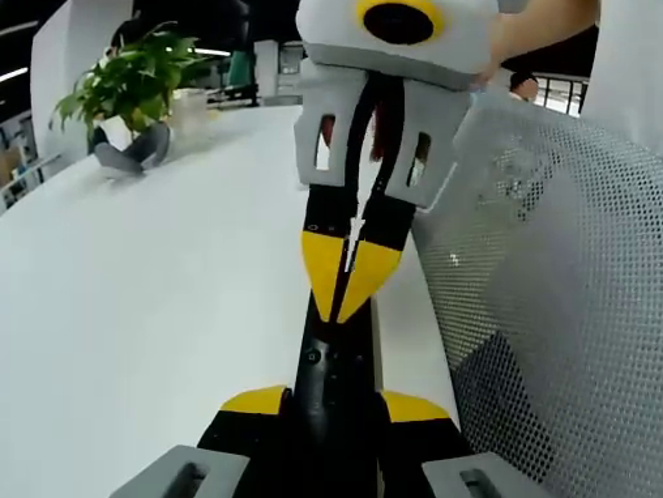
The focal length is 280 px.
How much larger is the depth of the potted plant at (131,93) than that of the point at (183,235)?
A. 0.232 meters B. 0.076 meters C. 0.133 meters

C

Which of these is closer to the viewer: the black remote control at (337,407) or the white bench at (141,309)?
A. the black remote control B. the white bench

A

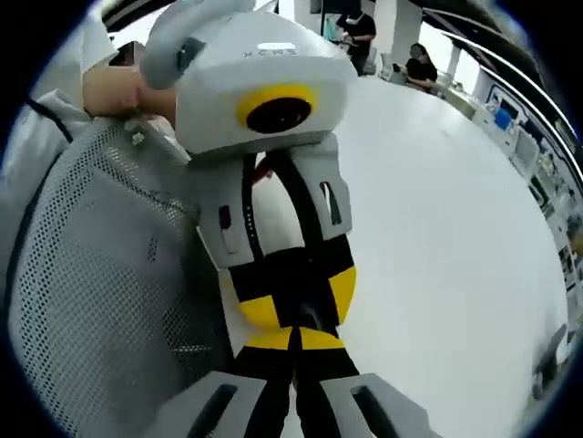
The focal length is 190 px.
How much larger is the depth of the table at (455,229) than that of the remote at (293,274)?
A. 0.026 meters B. 0.049 meters

B

Which of these is closer to the viewer: the point at (456,238) or the point at (334,236)?
A. the point at (334,236) B. the point at (456,238)

A

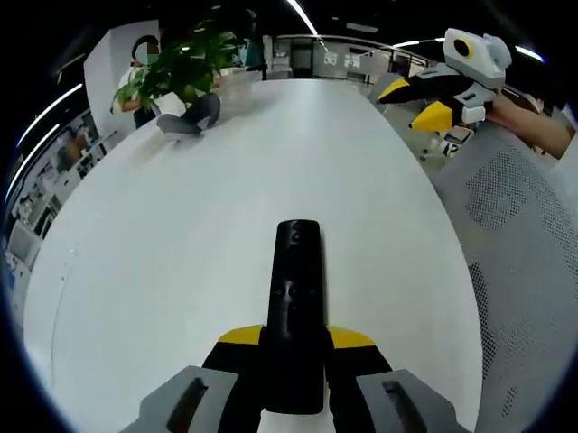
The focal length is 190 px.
How much larger is the depth of the point at (282,130) than that of the black remote at (296,298)?
A. 0.220 meters B. 0.412 meters

A

Which of these is closer to the viewer: the point at (421,150) or the white table at (225,207)?
A. the point at (421,150) B. the white table at (225,207)

B

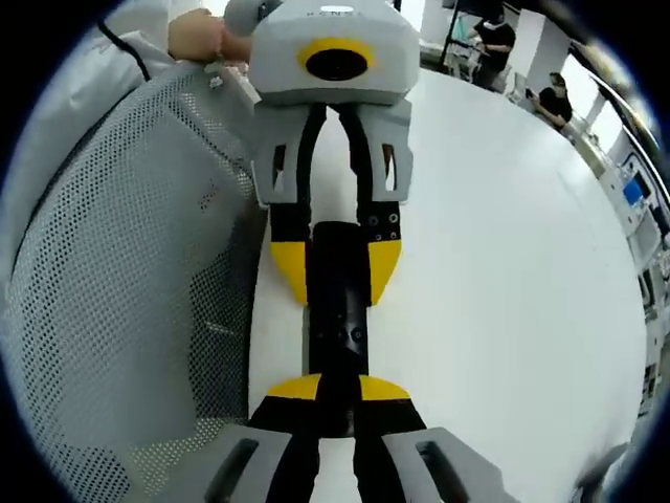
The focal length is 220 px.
How much larger is the depth of the white table at (492,272) than that of the black remote control at (337,299)?
A. 0.025 meters B. 0.012 meters C. 0.003 meters D. 0.006 meters

A

Which of these is closer to the viewer: the point at (374,245) or the point at (456,125)?
A. the point at (374,245) B. the point at (456,125)

A

